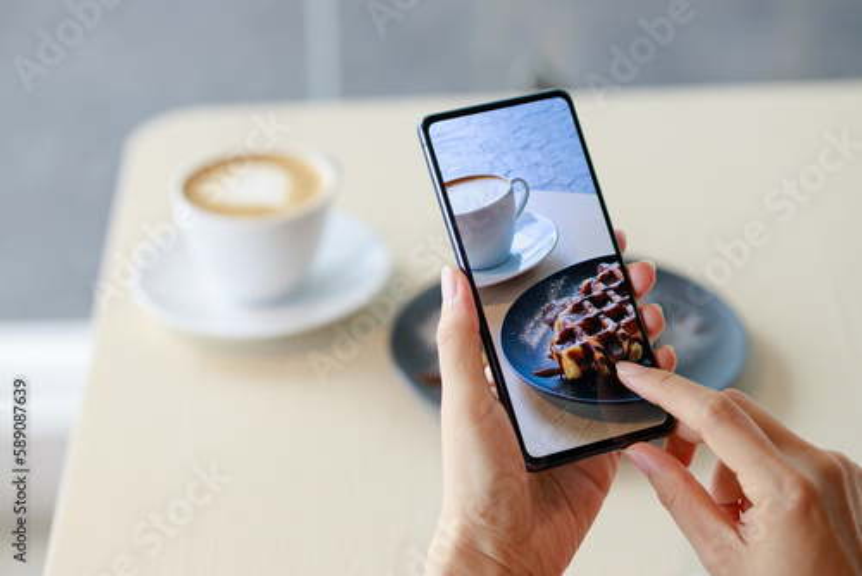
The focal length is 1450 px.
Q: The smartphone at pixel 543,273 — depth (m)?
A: 0.649 m
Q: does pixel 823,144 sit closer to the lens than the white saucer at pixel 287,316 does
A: No
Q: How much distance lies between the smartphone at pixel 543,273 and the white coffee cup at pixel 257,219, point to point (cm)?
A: 20.3 cm
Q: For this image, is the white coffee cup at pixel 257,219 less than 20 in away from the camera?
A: No
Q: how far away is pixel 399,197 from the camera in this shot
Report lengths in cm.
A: 91.9 cm
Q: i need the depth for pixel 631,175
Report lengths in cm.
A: 92.9 cm
